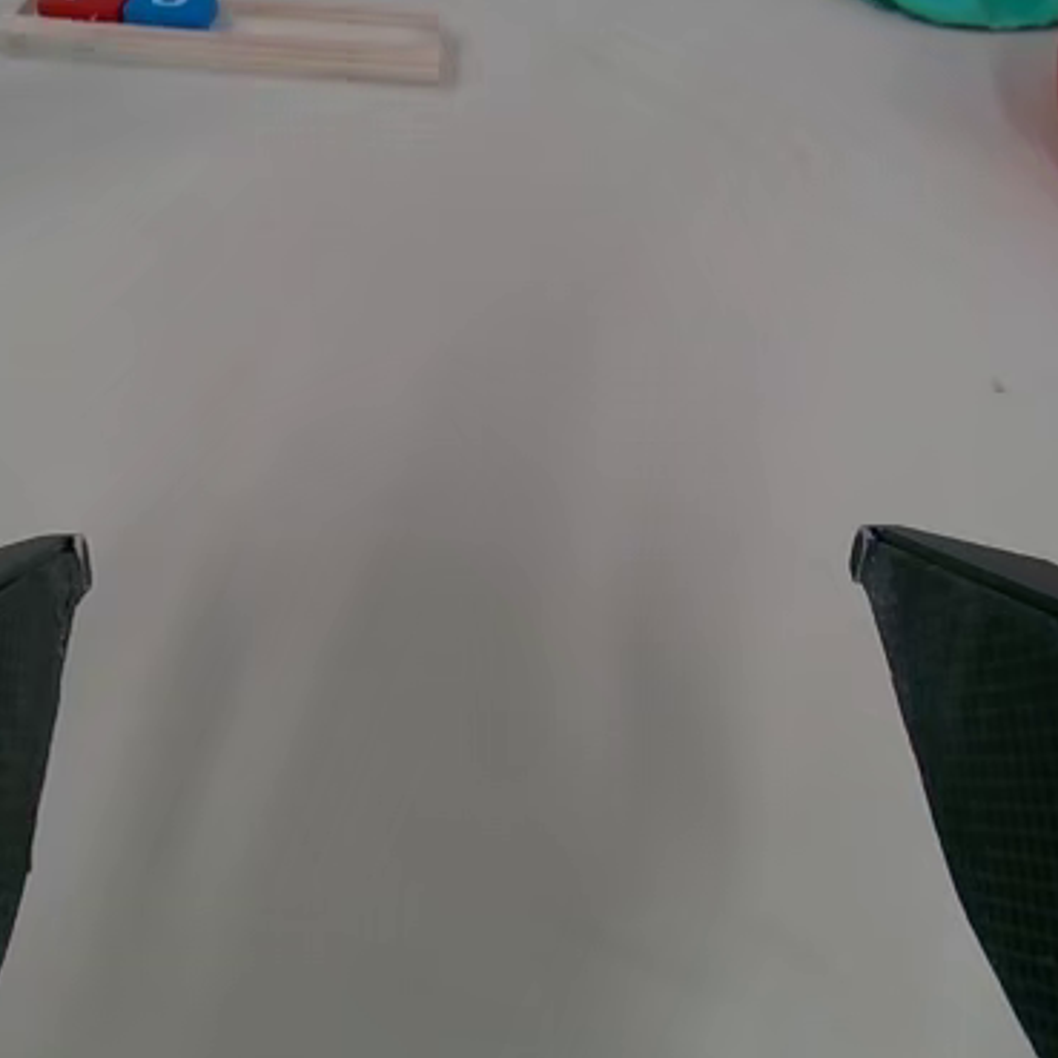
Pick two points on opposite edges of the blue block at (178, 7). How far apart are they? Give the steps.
Actual size ≈ 3.5 cm
Edges: (124, 7), (216, 7)
Apparent size = 216 - 124 = 92 px
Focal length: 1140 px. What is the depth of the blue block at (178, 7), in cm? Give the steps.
Distance from the camera = focal length · actual size / apparent size = 1140 · 3.5 / 92 = 43.4 cm
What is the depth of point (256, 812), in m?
0.195
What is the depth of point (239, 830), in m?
0.193
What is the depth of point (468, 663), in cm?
22.4
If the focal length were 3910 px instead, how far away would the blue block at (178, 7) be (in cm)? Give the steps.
Distance from the camera = focal length · actual size / apparent size = 3910 · 3.5 / 92 = 148.8 cm
